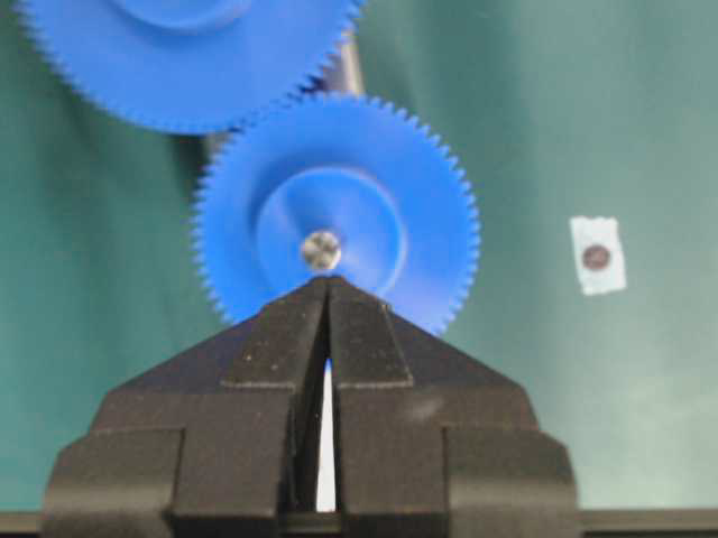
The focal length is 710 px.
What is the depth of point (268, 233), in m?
0.24
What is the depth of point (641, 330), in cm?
28.2
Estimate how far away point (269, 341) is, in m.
0.12
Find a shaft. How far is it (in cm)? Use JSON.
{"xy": [322, 250], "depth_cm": 22.0}
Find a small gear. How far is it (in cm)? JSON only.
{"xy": [338, 216], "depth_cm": 23.4}
